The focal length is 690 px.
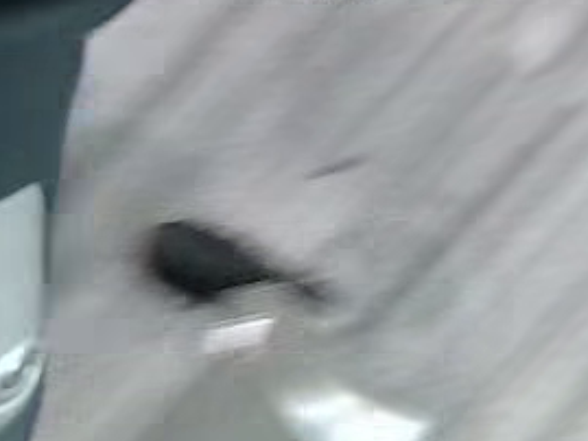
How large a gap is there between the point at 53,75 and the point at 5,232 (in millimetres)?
21

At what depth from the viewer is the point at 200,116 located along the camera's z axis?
1.823 feet

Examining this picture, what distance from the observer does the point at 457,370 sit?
22.22 inches

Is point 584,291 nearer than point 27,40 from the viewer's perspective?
No

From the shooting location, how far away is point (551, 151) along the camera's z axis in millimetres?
562

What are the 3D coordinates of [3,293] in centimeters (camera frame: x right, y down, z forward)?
(-3.5, 0.8, 8.8)

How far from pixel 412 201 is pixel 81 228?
10.41 inches

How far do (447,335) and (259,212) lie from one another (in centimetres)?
18.2

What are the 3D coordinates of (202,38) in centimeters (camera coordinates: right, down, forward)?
(-7.5, -14.9, 55.2)

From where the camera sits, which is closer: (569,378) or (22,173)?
(22,173)

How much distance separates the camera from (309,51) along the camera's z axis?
554mm

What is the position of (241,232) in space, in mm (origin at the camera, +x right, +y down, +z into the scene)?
(-42, 9, 560)

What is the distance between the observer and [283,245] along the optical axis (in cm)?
56.1

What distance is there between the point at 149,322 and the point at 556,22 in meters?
0.413

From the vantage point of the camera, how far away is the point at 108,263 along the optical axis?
0.560 m

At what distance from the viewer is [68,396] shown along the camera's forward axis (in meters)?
0.563

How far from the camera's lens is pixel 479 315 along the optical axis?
56.7cm

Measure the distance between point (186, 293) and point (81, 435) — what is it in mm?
131

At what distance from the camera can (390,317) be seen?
566 millimetres

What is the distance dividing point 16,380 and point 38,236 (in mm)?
21

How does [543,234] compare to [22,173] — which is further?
[543,234]
